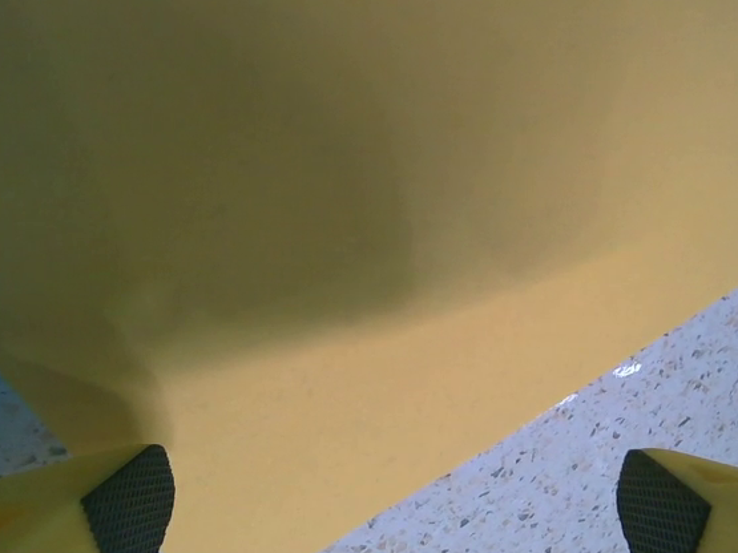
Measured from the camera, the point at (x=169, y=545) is 0.110 m away.
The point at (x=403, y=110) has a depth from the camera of 0.096 m.
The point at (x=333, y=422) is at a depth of 0.115 m.
